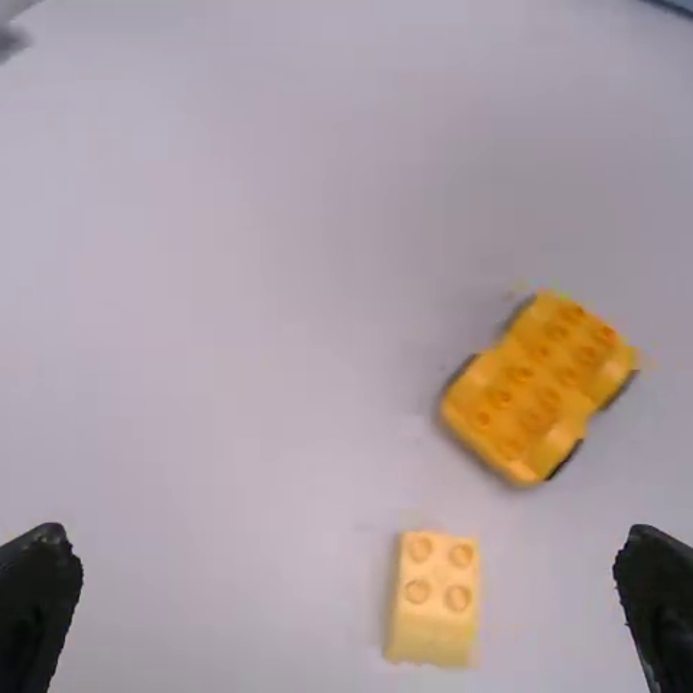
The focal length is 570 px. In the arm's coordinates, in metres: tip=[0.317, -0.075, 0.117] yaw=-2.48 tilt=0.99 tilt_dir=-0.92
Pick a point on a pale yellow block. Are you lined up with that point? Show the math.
Pale yellow block: at (436, 588)
Spot straight below the gripper: (341, 630)
Gap right in the picture ≈ 0.037 m
Gap up in the picture ≈ 0.014 m
Picture right, in the arm's axes = (cos(yaw), sin(yaw)) = (cos(-2.48), sin(-2.48)) = (-0.789, -0.614)
Picture up, in the arm's axes = (-sin(yaw), cos(yaw)) = (0.614, -0.789)
Move = gap right · picture right + gap up · picture up = 0.037 · (-0.789, -0.614) + 0.014 · (0.614, -0.789) = (-0.021, -0.034) m
New position = tip + move = (0.317, -0.075) + (-0.021, -0.034) = (0.296, -0.109) m
Length of the move = √((-0.021)² + (-0.034)²) = 0.040 m
Lined up (within 0.02 m)? 0.040 ≥ 0.02, so no
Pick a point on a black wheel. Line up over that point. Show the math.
Black wheel: at (552, 472)
Spot straight below the gripper: (341, 630)
Gap right in the picture ≈ 0.096 m
Gap up in the picture ≈ 0.063 m
Picture right, in the arm's axes = (cos(yaw), sin(yaw)) = (cos(-2.48), sin(-2.48)) = (-0.789, -0.614)
Picture up, in the arm's axes = (-sin(yaw), cos(yaw)) = (0.614, -0.789)
Move = gap right · picture right + gap up · picture up = 0.096 · (-0.789, -0.614) + 0.063 · (0.614, -0.789) = (-0.037, -0.109) m
New position = tip + move = (0.317, -0.075) + (-0.037, -0.109) = (0.280, -0.184) m
Length of the move = √((-0.037)² + (-0.109)²) = 0.115 m
Lined up before moving (within 0.02 m)? 0.115 ≥ 0.02, so no
